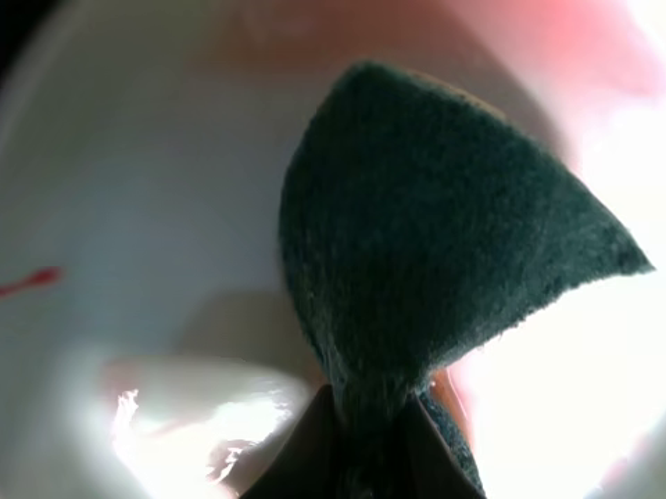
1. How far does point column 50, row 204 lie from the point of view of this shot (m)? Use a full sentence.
Seen from the camera, point column 50, row 204 lies at a depth of 0.091m.
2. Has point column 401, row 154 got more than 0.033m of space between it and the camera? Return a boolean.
true
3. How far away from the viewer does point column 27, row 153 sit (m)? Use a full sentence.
In camera coordinates, point column 27, row 153 has a depth of 0.088m.
